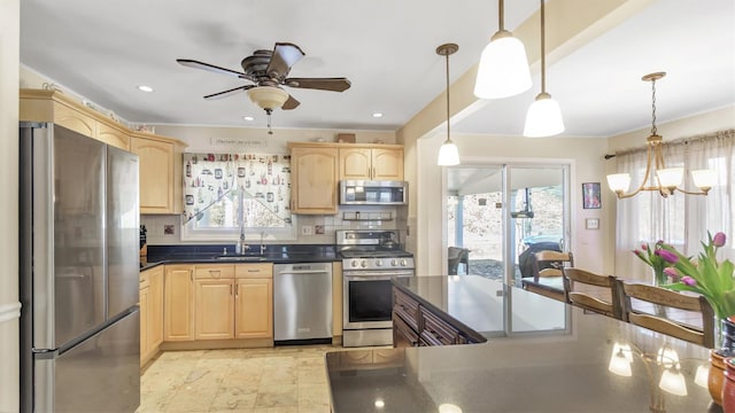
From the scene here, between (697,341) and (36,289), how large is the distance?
2.76 meters

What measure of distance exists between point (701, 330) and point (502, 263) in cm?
284

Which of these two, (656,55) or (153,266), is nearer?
(656,55)

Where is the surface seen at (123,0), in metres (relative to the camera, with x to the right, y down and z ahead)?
(-1.19, -1.01, 1.79)

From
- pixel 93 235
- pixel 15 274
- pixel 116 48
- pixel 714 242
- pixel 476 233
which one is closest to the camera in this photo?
pixel 714 242

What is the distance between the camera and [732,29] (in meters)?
2.02

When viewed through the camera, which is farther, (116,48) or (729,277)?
(116,48)

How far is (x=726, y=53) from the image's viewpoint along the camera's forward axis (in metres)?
2.30

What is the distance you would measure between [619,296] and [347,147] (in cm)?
291

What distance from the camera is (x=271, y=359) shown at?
11.1ft

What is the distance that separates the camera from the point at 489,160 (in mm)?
4527

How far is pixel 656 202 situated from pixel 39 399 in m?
5.26

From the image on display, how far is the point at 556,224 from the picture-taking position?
4727 millimetres

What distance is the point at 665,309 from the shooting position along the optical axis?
226cm

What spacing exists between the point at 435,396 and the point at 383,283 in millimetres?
2918

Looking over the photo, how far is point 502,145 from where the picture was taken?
4570 millimetres

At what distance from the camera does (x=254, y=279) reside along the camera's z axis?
11.9 feet

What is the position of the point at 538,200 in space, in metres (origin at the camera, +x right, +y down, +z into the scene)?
(2.19, -0.08, 4.69)

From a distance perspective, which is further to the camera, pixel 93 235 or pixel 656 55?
pixel 656 55

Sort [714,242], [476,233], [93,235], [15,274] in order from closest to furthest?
[714,242]
[15,274]
[93,235]
[476,233]

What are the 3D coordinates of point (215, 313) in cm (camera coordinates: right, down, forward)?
(-149, 105, 358)

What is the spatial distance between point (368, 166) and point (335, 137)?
575mm

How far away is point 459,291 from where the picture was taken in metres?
2.07
